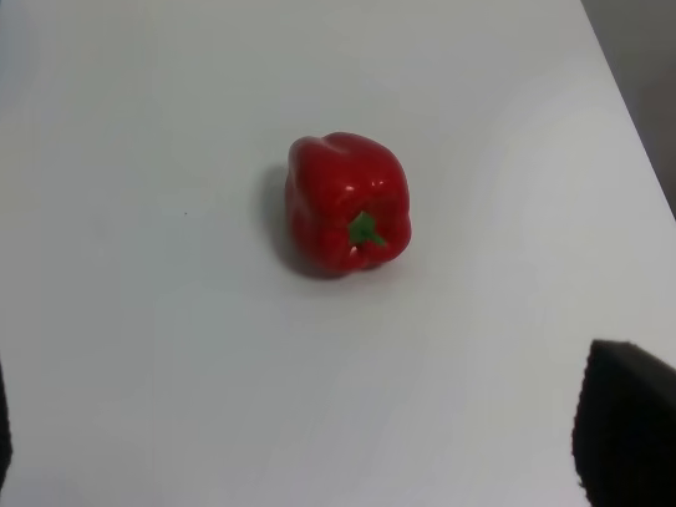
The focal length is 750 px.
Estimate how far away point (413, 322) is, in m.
0.435
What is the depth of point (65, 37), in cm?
58.7
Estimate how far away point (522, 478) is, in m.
0.378
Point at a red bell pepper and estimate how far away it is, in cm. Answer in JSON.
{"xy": [349, 204], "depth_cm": 42.0}
